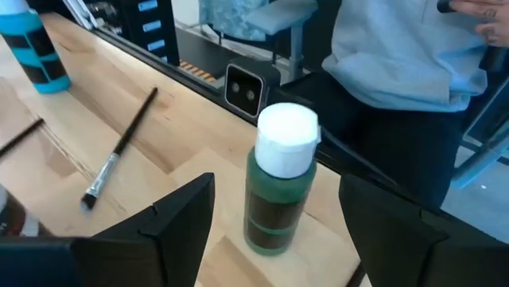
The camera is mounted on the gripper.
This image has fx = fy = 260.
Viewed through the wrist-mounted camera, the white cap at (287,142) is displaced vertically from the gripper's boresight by 0.022 m up.
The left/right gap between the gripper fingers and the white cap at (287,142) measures 0.002 m to the right.
